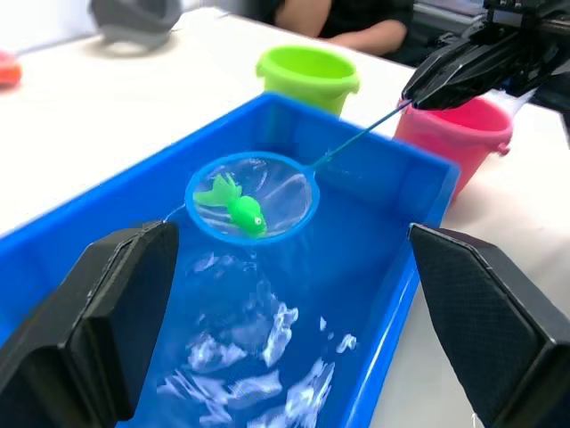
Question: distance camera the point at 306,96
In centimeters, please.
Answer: around 36.2 centimeters

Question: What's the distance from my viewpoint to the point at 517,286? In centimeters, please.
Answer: around 6.2 centimeters

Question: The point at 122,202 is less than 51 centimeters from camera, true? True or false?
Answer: true

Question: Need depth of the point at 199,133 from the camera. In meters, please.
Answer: around 0.249 meters

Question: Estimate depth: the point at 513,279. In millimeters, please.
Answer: around 63 millimeters

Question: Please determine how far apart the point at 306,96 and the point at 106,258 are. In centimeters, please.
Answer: around 32.9 centimeters

